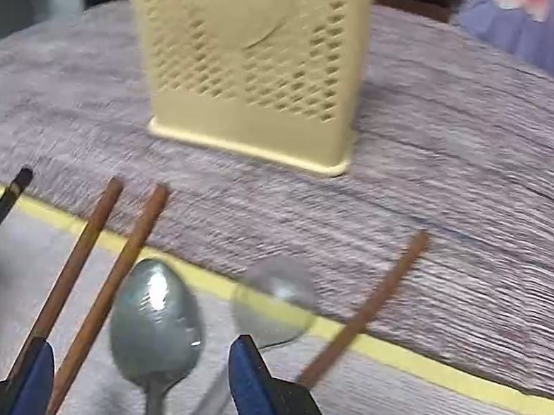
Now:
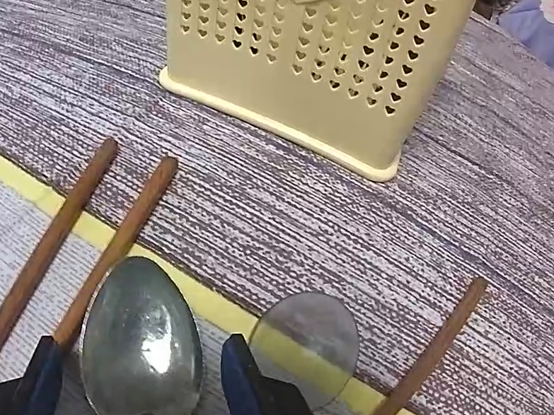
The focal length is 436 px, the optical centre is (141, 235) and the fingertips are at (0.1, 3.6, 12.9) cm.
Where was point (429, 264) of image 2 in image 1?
[381, 230]
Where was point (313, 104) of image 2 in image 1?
[267, 126]
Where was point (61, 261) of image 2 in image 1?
[88, 265]
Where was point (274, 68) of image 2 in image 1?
[232, 104]
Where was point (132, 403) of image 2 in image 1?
[144, 362]
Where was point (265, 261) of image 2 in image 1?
[242, 246]
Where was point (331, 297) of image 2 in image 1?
[296, 264]
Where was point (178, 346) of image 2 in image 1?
[180, 315]
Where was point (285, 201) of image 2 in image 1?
[255, 202]
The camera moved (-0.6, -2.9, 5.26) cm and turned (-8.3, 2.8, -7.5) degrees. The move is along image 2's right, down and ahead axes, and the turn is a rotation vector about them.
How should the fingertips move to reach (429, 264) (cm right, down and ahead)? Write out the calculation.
Match in image 1: (381, 230)
Lens distortion: too large to triangulate
Estimated depth ≈ 15.6 cm
Right of the camera ≈ 12.3 cm
Down from the camera ≈ 1.2 cm
Offset = (right, down, depth) - fingertips = (12.3, 1.2, 15.6) - (0.1, 3.6, 12.9) = (12.2, -2.4, 2.7) cm
Between the fingers? no
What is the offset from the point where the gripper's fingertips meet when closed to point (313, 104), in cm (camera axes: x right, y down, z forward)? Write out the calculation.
Match in image 1: (267, 126)
Lens distortion: too large to triangulate
Estimated depth ≈ 18.0 cm
Right of the camera ≈ 7.8 cm
Down from the camera ≈ -5.9 cm
Offset = (right, down, depth) - fingertips = (7.8, -5.9, 18.0) - (0.1, 3.6, 12.9) = (7.7, -9.5, 5.1) cm
Between the fingers? no
